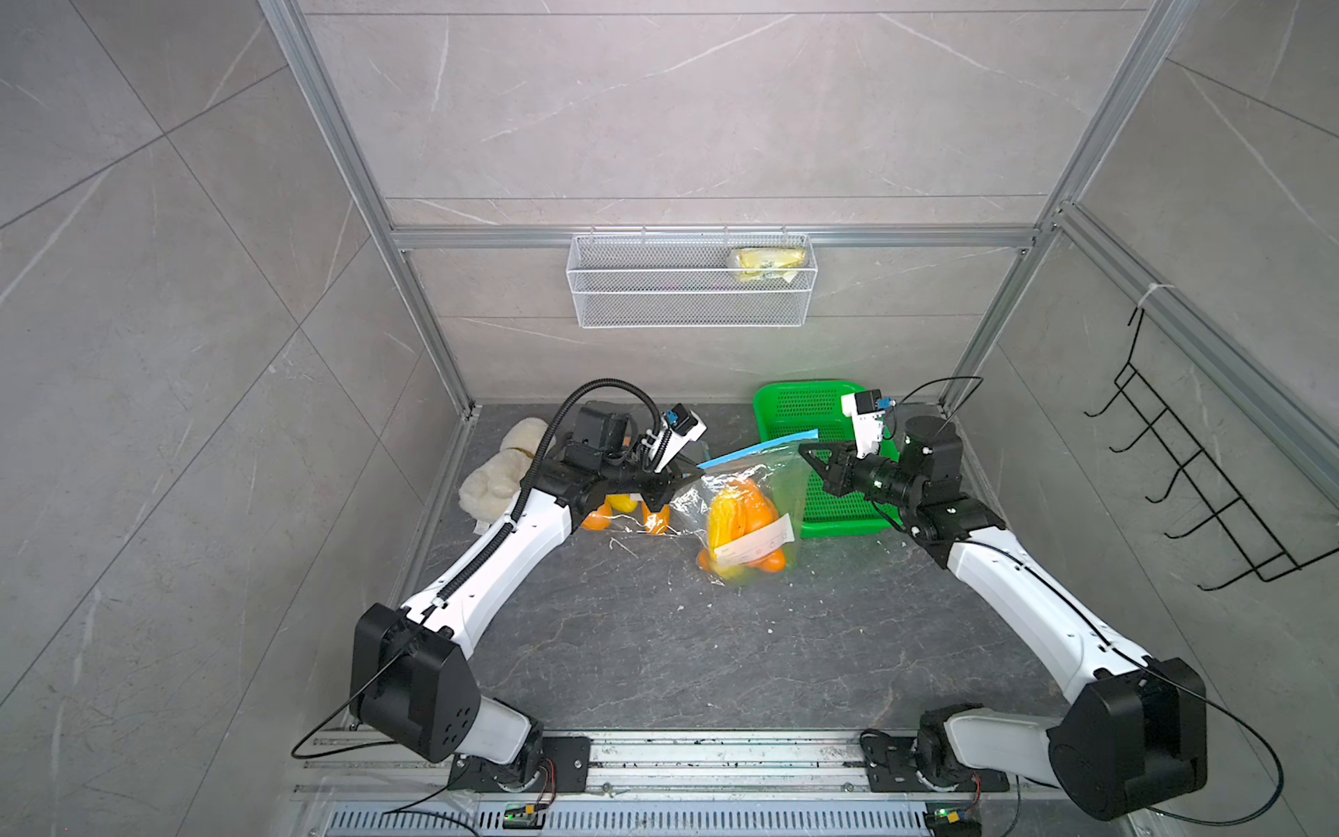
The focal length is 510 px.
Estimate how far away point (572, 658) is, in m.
0.856
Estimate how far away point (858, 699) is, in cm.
81.6
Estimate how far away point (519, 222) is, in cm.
92.4
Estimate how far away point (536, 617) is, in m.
0.900
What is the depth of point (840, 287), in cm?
104.3
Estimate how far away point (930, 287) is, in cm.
103.8
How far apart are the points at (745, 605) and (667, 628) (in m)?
0.147
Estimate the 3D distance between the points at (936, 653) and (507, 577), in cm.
73.7
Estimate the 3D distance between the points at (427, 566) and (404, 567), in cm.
8.5
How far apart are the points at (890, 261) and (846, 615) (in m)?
0.680
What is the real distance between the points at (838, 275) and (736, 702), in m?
0.807
